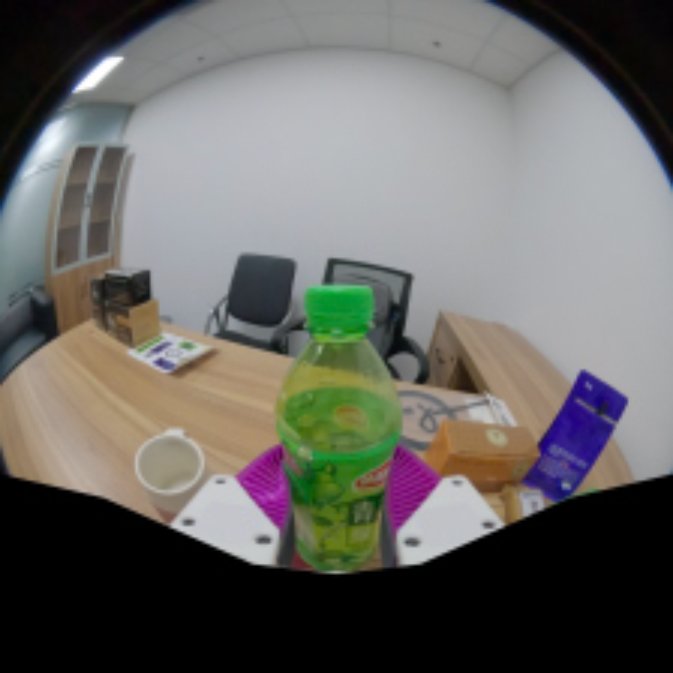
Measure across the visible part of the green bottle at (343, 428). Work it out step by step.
True span ≈ 4.7 cm
Endpoints: (277, 428), (401, 428)
Span in the image = 401 − 277 = 124 px
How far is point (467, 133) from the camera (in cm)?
109.2
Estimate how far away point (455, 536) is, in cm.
5.6
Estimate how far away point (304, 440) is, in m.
0.09
